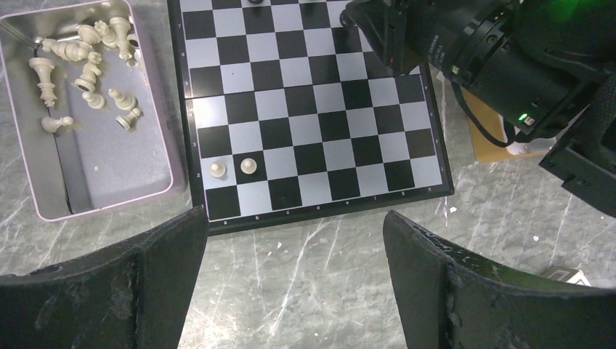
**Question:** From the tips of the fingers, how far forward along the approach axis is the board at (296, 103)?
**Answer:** About 193 millimetres.

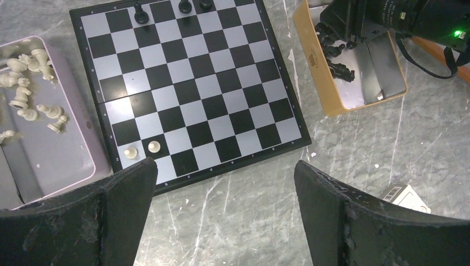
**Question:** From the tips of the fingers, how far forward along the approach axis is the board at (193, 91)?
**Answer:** About 184 millimetres.

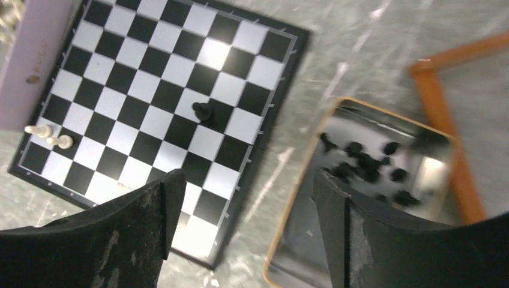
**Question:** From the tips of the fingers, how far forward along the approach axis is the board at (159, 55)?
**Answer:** About 191 millimetres.

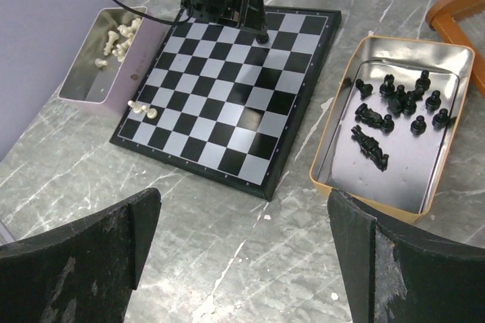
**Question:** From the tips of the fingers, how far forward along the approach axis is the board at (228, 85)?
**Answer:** About 272 millimetres.

